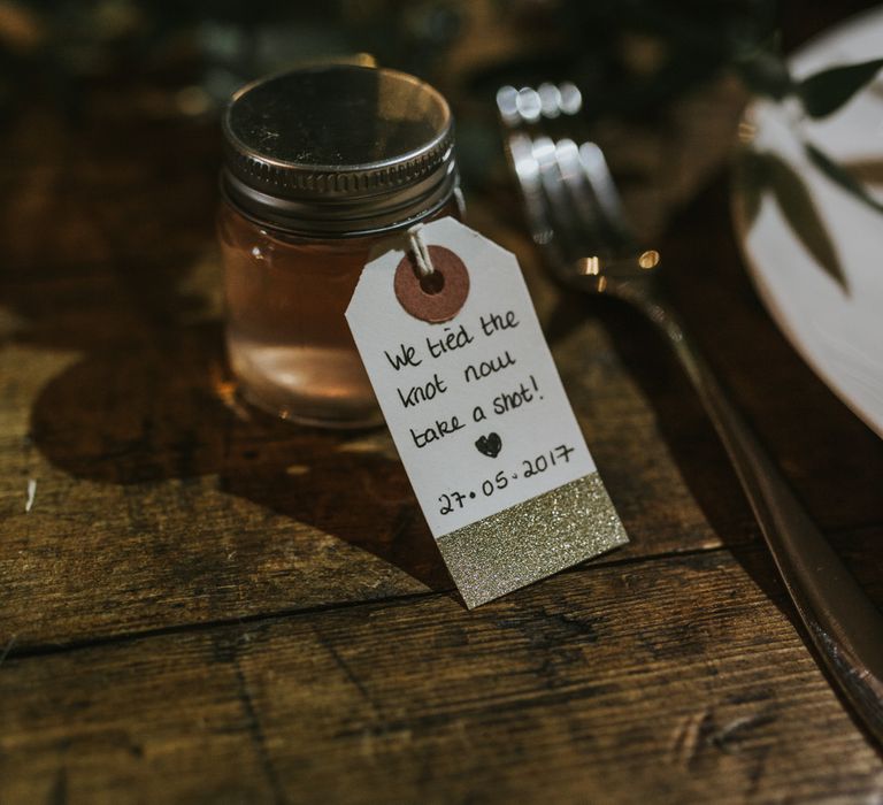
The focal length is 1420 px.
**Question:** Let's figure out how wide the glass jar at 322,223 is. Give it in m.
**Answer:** ~0.049m

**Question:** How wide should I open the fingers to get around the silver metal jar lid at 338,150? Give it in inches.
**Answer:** ~1.8in

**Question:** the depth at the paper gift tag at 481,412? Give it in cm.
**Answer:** ~29.5cm

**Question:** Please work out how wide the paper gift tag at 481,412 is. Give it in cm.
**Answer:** ~3.6cm

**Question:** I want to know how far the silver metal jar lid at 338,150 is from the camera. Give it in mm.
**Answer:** ~293mm

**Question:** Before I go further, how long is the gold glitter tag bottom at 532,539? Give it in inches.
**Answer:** ~1.4in

